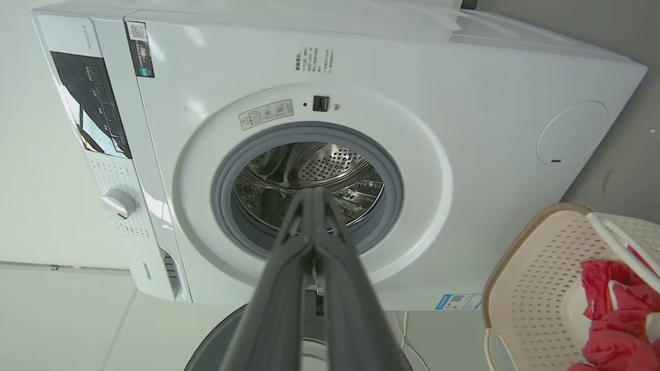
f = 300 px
**I need to know if pixel column 443, row 359 is closer than 1.9 m to the camera. Return JSON.**
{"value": true}

**closest to cam between pixel column 246, row 242 and pixel column 406, row 137? Return JSON.**
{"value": "pixel column 406, row 137"}

**distance camera pixel column 16, row 214
Use m. Return JSON.**
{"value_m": 1.264}

**How much farther from the viewer is pixel column 62, row 341 than pixel column 207, row 40? Use m. Return JSON.**
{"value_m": 0.828}

**What's the camera's distance to pixel column 581, row 255? Use m. Return JSON.**
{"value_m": 0.521}

